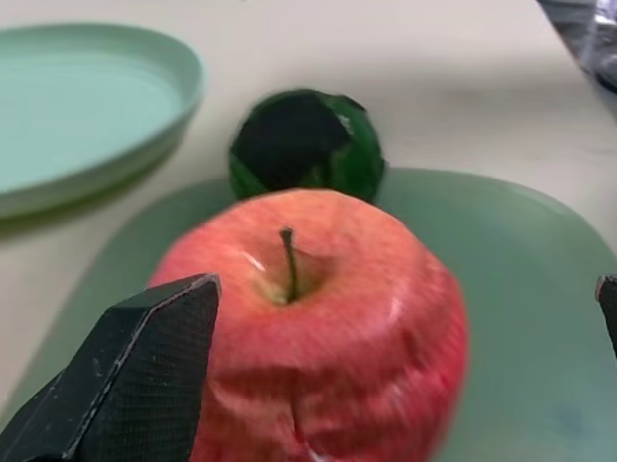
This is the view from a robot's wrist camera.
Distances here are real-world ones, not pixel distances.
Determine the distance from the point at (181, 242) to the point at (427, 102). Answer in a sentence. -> I'd say 224 mm.
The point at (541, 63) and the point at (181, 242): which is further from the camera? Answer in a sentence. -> The point at (541, 63) is further away.
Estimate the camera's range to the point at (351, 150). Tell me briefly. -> Depth: 196 mm.
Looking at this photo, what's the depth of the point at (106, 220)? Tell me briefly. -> Looks like 245 mm.
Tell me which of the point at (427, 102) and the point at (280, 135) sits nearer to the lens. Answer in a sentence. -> Pretty sure it's the point at (280, 135).
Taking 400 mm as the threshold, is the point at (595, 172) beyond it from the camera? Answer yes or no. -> No.
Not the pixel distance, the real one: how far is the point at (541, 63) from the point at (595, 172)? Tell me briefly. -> Roughly 133 mm.
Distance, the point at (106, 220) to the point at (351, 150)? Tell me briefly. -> Best guess: 117 mm.
